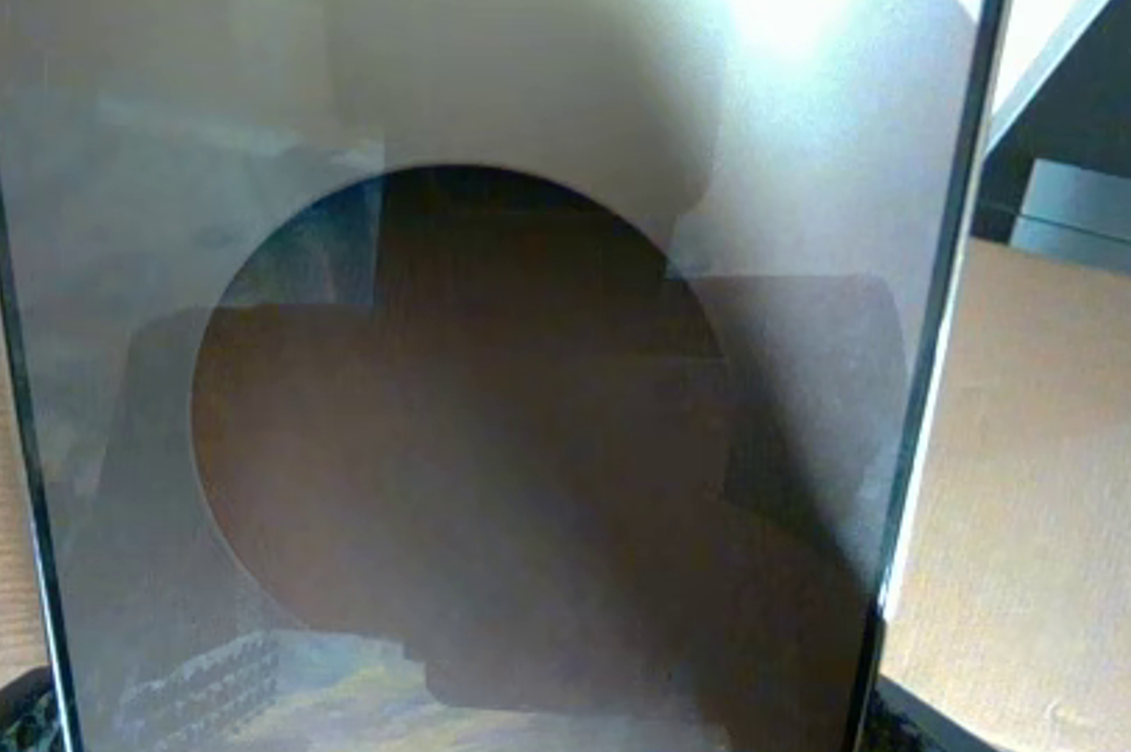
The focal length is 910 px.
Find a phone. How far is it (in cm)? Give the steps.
Pixel: (477, 182)
Edge pixels: (15, 402), (929, 402)
Apparent size = 929 - 15 = 914 px
True size ≈ 7.8 cm
Depth = focal length * true size / apparent size = 910 * 7.8 / 914 = 7.8 cm
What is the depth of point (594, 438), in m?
0.08
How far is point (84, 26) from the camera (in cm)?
6.8
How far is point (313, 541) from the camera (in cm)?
8.2
